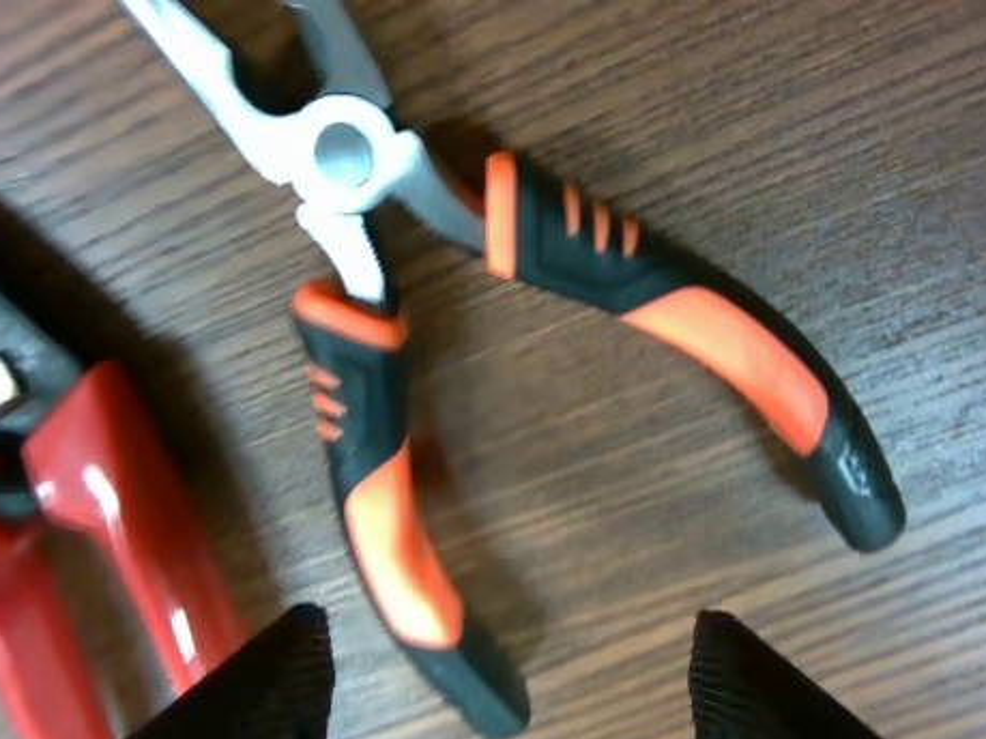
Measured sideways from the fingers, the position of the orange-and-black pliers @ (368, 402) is 0.02 meters to the left.
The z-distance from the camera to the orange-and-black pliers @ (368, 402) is 0.11 meters.
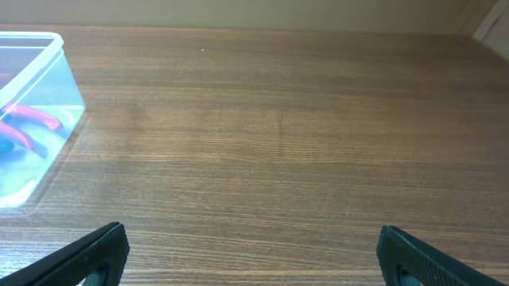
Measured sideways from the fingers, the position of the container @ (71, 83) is 0.22 meters to the left.
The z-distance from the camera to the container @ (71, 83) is 0.31 meters.
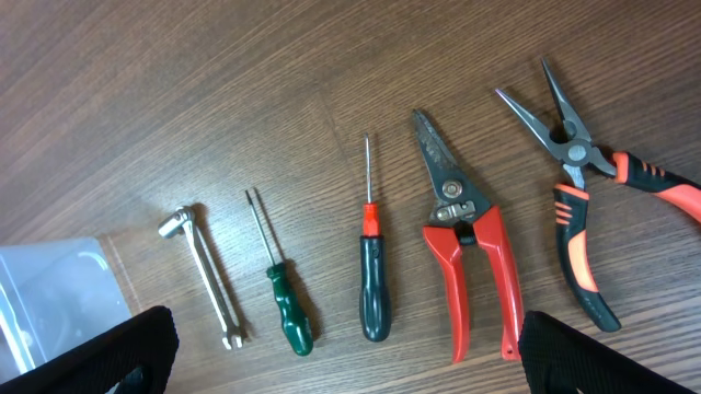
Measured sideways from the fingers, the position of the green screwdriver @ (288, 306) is 0.05 meters to the left.
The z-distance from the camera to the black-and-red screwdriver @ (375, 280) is 0.25 meters.
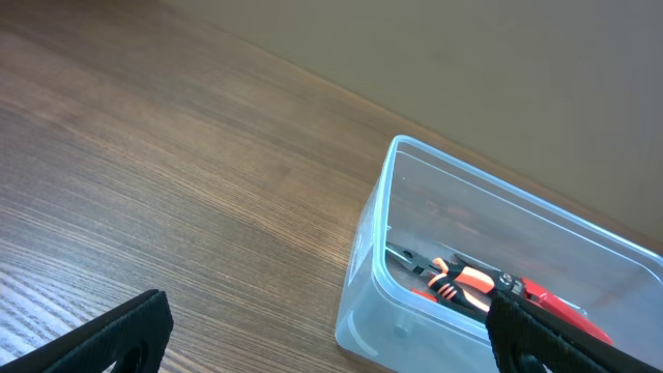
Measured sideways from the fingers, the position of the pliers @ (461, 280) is 0.13 meters to the right.
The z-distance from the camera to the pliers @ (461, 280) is 0.34 meters.
